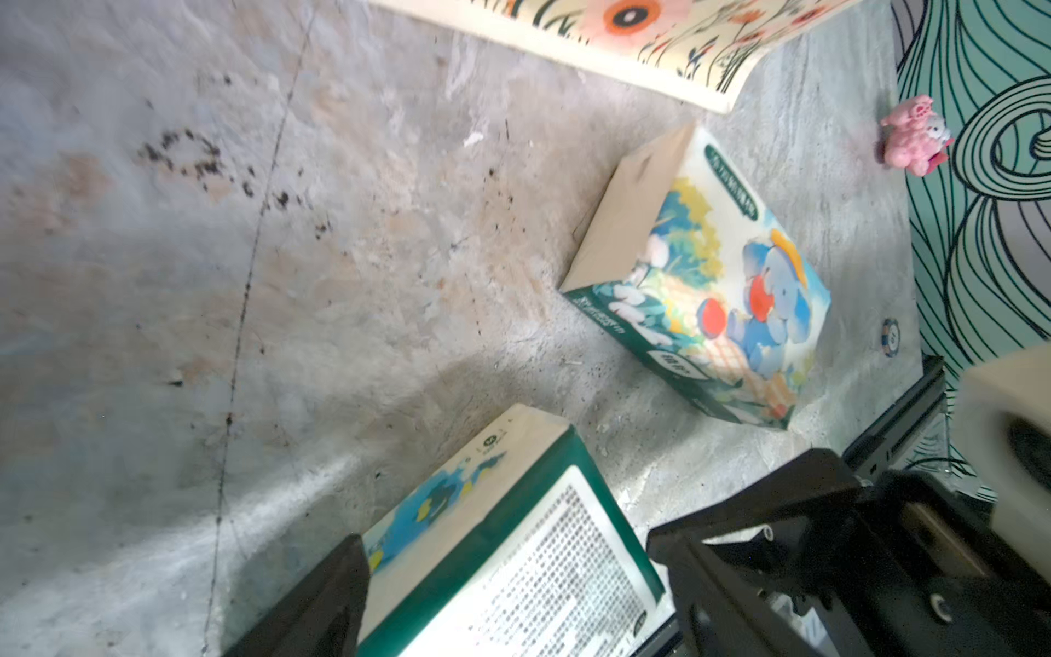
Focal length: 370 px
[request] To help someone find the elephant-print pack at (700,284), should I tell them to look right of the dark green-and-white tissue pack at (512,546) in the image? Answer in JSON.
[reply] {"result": "yes"}
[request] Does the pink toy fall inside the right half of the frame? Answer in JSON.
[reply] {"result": "yes"}
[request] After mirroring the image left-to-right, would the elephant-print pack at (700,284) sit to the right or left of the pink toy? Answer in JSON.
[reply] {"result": "right"}
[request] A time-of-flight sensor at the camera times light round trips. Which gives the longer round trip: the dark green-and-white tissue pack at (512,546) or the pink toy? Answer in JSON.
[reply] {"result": "the pink toy"}
